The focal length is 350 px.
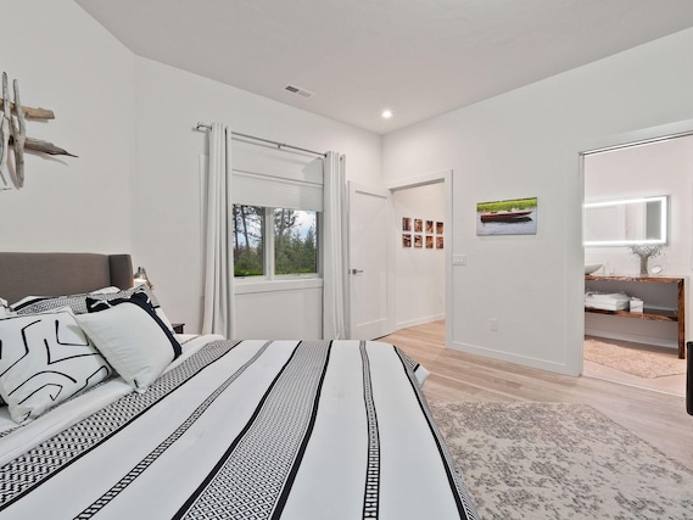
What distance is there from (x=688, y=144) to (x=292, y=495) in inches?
216

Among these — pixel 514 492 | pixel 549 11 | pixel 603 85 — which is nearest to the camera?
pixel 514 492

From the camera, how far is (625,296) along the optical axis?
4.44 m

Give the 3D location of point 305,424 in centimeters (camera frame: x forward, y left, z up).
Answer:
(104, 12, -49)

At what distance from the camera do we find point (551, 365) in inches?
134

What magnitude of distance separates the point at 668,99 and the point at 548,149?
2.83 feet

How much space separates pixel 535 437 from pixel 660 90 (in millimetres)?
2830

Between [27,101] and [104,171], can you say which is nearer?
[27,101]

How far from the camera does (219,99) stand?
3416 millimetres

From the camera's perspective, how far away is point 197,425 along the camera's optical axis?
1.03 metres

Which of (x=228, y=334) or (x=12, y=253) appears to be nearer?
(x=12, y=253)

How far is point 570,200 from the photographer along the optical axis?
329cm

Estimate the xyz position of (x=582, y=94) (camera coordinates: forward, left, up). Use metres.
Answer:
(3.23, -2.12, 1.49)

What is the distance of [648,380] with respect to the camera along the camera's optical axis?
10.4ft

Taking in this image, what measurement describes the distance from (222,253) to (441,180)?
8.86 ft

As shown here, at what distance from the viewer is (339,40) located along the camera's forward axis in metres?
2.75

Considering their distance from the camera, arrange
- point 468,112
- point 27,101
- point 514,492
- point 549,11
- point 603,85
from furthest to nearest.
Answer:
point 468,112 > point 603,85 > point 549,11 > point 27,101 > point 514,492

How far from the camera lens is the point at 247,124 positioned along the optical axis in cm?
362

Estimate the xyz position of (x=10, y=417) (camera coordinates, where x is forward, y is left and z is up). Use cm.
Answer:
(110, 109, -51)

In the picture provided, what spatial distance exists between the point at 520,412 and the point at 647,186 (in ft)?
12.0

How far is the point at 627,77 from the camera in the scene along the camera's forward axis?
299 cm

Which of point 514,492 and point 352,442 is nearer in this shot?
point 352,442

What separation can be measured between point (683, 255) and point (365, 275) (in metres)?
3.67
